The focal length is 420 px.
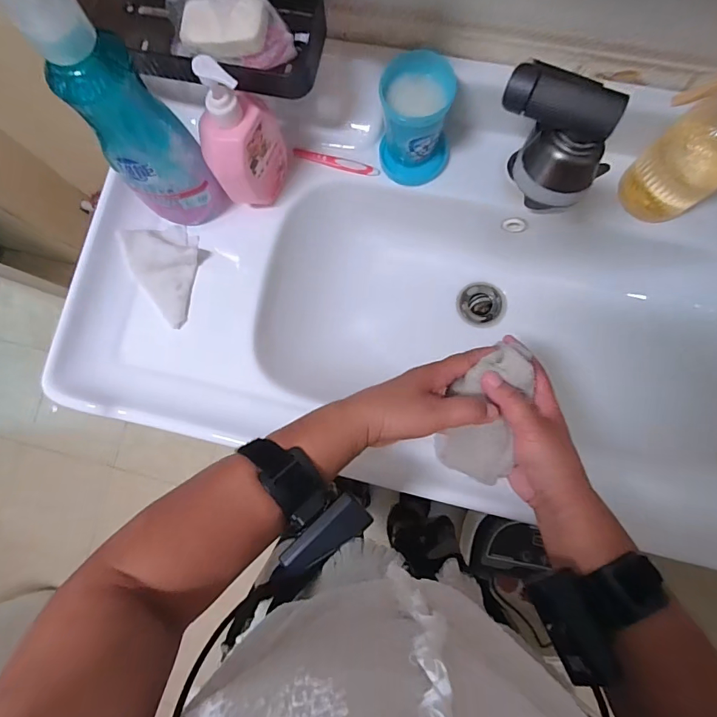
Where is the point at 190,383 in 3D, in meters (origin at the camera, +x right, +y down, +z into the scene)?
(-0.221, 0.033, 0.551)

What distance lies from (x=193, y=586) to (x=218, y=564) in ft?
0.057

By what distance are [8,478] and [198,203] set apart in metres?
1.465

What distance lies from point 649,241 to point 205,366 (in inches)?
22.64

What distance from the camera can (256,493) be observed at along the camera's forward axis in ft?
0.950

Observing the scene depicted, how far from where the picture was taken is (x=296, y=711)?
0.178 m

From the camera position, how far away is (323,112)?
0.514 m

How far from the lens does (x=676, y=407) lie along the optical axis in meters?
0.519

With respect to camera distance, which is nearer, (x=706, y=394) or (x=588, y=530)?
(x=588, y=530)

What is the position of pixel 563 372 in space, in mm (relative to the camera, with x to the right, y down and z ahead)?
(293, 20, 605)

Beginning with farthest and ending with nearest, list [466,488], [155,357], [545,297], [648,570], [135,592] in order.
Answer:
[545,297] → [155,357] → [466,488] → [648,570] → [135,592]

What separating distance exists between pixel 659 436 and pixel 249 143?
1.999 feet

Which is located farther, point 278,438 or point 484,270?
point 484,270

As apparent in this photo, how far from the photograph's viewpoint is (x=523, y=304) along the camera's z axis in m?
0.612

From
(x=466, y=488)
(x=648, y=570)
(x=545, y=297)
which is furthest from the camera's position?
(x=545, y=297)

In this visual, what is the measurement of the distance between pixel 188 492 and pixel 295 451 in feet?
0.252

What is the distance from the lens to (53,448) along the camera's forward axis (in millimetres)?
1378

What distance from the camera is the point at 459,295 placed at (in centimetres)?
63.2

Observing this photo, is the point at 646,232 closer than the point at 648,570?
No

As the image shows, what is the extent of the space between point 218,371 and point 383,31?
45.1cm

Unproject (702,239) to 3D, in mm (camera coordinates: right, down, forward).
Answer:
(382, -133, 471)

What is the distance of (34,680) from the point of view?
7.70 inches

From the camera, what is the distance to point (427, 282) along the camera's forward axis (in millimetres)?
627
